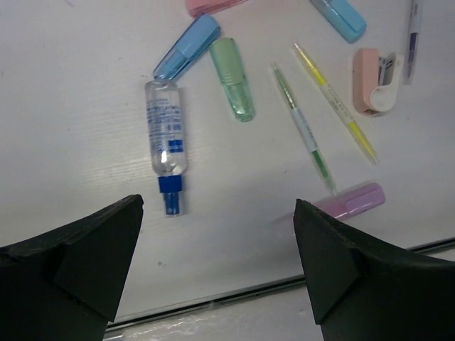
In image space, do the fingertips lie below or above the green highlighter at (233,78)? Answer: Below.
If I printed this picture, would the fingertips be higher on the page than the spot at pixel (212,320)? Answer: Yes.
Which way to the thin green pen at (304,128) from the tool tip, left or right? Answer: Right.
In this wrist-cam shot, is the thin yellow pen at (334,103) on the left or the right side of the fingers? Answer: Right.
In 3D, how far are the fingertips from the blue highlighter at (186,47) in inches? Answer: 7.6 inches.
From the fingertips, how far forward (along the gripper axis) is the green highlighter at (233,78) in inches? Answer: 6.6 inches.
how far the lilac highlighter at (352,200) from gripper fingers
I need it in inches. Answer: 7.5 inches.
